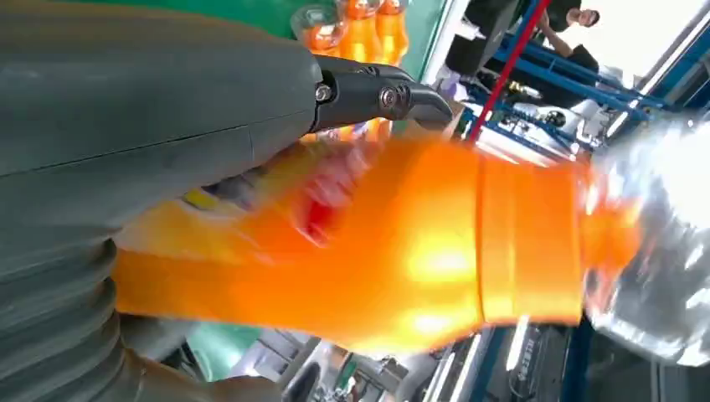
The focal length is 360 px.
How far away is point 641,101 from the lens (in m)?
2.522

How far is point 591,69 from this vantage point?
8.157 ft

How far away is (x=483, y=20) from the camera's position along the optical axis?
3.226 feet
